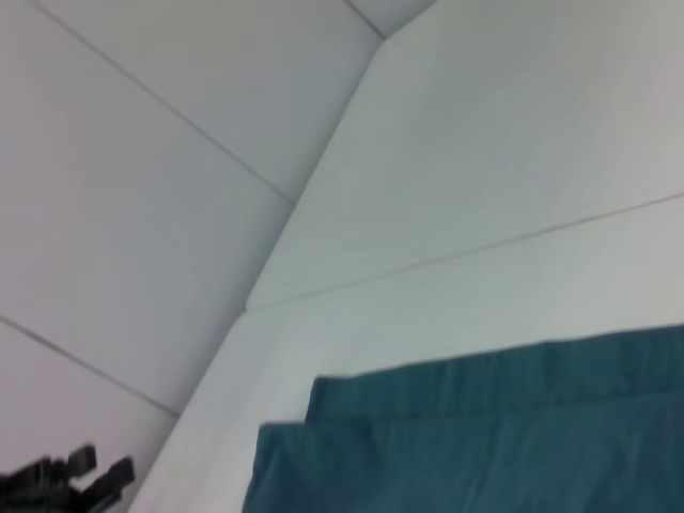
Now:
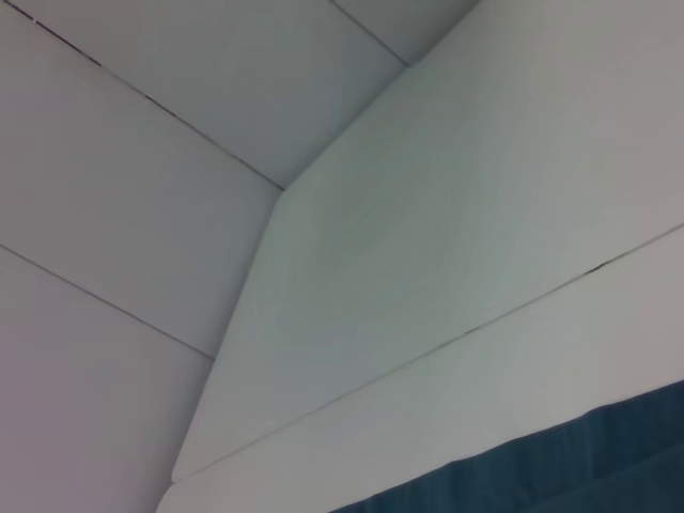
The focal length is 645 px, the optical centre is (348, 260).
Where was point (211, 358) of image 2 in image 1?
[292, 202]
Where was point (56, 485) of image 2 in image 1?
[142, 294]
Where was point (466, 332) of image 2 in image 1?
[580, 220]
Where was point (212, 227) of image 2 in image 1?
[308, 69]
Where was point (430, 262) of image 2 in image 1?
[548, 141]
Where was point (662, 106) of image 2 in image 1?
out of view
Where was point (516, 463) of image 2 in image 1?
[617, 354]
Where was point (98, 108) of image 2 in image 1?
out of view
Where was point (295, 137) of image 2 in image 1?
out of view
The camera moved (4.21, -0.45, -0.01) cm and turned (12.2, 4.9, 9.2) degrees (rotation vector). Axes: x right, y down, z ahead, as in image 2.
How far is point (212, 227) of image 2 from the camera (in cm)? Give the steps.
Same point in image 1: (308, 69)
Lens distortion: small
With the camera's turn undone = (308, 69) rotated by (-12.2, -4.9, -9.2) degrees = (236, 223)
Disparity in x = 236 - 212 = 24 px
Pixels from centre = 236 - 348 = -112 px
Depth = (focal length × move right - pixels from centre × move ahead) / disparity = (645 × 4.21 - (-112) × (-0.01)) / 24 = (2715.45 - 1.12) / 24 = 2714.33 / 24 = 113.1 cm
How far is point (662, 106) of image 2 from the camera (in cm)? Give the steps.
Same point in image 1: out of view, so can't triangulate
Depth by eye ≈ 45.0 cm
